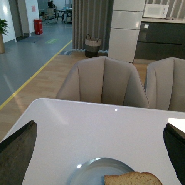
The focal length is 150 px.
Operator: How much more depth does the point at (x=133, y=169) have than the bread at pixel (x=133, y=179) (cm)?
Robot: 6 centimetres.
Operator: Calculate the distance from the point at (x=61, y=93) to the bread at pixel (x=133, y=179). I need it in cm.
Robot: 55 centimetres.
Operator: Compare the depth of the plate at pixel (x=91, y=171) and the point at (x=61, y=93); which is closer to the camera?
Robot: The plate at pixel (x=91, y=171).
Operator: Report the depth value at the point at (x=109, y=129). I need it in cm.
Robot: 61 centimetres.
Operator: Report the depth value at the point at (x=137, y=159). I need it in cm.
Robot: 48 centimetres.
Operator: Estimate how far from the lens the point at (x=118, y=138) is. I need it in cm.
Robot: 56 centimetres.
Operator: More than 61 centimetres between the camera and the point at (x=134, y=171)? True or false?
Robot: False.
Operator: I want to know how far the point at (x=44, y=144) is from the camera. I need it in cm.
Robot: 53 centimetres.
